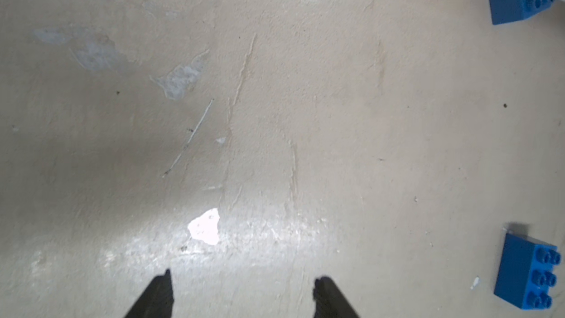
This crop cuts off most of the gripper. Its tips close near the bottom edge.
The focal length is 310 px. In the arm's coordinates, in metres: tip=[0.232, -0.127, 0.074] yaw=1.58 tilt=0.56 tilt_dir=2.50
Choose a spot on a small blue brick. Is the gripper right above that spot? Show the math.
Small blue brick: at (529, 257)
Spot straight below the gripper: (199, 227)
Offset right in the image: about 0.245 m
Offset up in the image: about -0.048 m
Image right, in the arm's axes = (cos(yaw), sin(yaw)) = (cos(1.58), sin(1.58)) = (-0.009, 1.000)
Image up, in the arm's axes = (-sin(yaw), cos(yaw)) = (-1.000, -0.009)
Move = offset right * image right + offset up * image up = 0.245 * (-0.009, 1.000) + (-0.048) * (-1.000, -0.009) = (0.046, 0.245) m
Goal = tip + move = (0.232, -0.127) + (0.046, 0.245) = (0.278, 0.118) m
Distance to move = sqrt(0.046^2 + 0.245^2) = 0.249 m
Lined up (within 0.02 m)? 0.249 >= 0.02, so no
